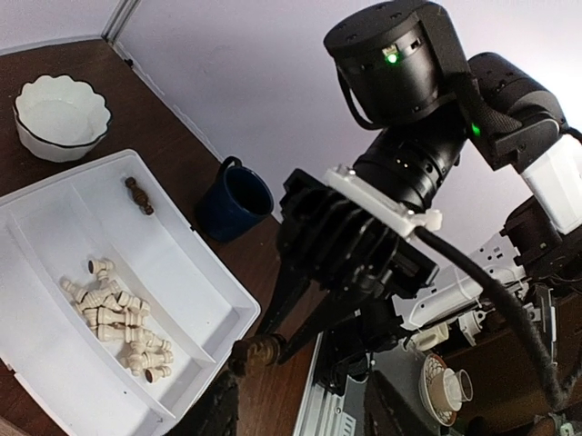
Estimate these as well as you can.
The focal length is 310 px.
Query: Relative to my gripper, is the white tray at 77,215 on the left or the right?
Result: Left.
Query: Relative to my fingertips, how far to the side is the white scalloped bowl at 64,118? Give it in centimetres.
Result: 32.4 cm left.
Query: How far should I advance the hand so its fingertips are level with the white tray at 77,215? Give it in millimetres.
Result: 201 mm.
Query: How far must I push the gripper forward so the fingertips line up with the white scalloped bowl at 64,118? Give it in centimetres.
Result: 28.1 cm.
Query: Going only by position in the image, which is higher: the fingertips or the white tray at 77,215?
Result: The white tray at 77,215.
